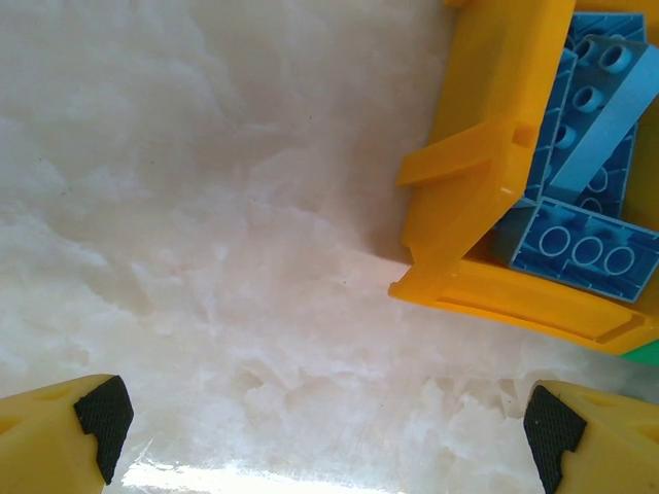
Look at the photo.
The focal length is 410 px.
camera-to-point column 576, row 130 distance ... 16.3 cm
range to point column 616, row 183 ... 19.2 cm
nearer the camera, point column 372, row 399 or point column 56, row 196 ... point column 56, row 196
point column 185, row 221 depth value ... 16.6 cm
